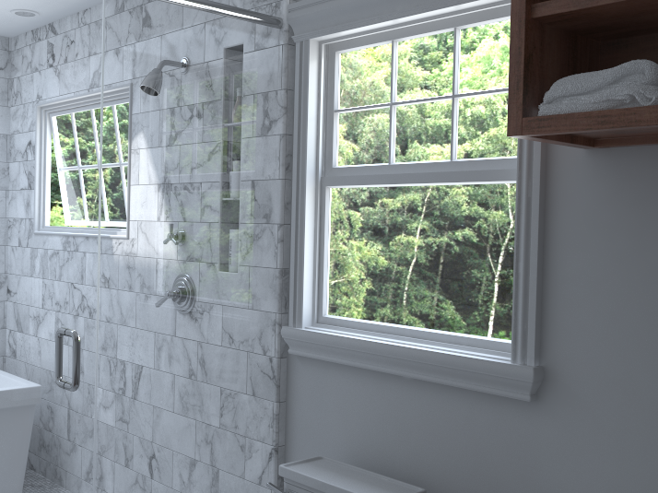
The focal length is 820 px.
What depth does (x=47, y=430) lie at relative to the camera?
18.4ft

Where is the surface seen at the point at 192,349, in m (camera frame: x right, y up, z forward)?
(-0.93, -0.70, 5.50)

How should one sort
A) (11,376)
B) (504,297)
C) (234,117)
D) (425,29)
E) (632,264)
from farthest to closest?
(504,297) > (234,117) > (11,376) > (425,29) > (632,264)

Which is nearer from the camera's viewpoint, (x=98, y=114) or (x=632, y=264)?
(x=632, y=264)

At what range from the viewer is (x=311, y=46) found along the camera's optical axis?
113 inches

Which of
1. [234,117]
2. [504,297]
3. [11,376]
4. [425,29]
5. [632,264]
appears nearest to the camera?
[632,264]

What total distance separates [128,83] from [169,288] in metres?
1.90

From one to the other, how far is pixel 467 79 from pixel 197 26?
30.1 feet

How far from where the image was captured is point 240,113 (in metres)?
6.51

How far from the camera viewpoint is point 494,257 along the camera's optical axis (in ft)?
47.0

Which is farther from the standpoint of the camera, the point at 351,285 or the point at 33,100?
the point at 351,285

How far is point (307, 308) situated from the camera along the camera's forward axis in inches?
114

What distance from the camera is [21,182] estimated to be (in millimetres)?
6479

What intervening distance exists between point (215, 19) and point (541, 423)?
538 cm

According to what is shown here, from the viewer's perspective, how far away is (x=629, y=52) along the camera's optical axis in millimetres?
2064

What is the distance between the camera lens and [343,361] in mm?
2739

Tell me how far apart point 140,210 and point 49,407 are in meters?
1.55

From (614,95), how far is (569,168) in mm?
471

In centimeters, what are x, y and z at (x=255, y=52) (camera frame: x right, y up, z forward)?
(-61, 161, 677)

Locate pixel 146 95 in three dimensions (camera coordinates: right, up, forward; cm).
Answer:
(-147, 121, 647)

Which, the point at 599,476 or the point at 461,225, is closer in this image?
the point at 599,476

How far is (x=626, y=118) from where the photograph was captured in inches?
67.5

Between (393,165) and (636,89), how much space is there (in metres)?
1.08
